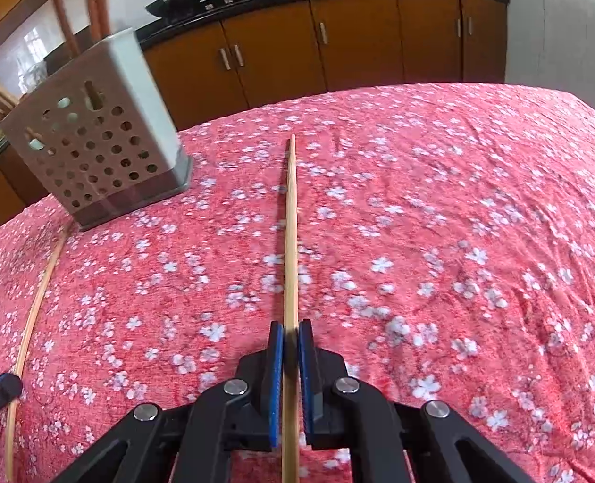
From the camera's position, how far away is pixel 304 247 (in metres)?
0.167

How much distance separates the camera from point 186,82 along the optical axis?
1102 millimetres

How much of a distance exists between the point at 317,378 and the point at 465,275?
10.0cm

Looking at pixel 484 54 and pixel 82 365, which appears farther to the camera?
pixel 484 54

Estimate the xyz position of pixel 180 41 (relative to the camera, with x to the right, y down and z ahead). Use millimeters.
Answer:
(-487, -860, 951)

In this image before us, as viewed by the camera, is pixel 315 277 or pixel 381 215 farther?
pixel 381 215

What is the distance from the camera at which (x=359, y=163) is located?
0.697 feet

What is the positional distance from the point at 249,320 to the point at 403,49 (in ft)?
4.939

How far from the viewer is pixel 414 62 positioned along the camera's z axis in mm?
1196

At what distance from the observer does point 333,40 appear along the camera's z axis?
1.082 meters

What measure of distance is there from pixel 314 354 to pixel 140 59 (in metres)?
0.235

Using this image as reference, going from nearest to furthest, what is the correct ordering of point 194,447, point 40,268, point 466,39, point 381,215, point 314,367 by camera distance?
point 194,447 < point 314,367 < point 381,215 < point 40,268 < point 466,39

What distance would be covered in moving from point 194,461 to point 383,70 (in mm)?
1545

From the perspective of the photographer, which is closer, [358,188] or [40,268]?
[358,188]

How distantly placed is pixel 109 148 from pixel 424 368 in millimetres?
252

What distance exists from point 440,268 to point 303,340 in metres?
0.086

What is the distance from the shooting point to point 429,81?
1280 millimetres

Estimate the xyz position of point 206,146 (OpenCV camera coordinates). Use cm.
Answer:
(-9.2, -9.8, 27.7)

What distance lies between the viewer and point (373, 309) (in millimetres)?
133

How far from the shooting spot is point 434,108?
0.261 m

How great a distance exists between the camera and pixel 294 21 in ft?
3.259

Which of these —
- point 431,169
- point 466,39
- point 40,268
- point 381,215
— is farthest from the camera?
point 466,39

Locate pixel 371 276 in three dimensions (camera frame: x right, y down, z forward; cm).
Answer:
(3.8, 1.7, 14.5)
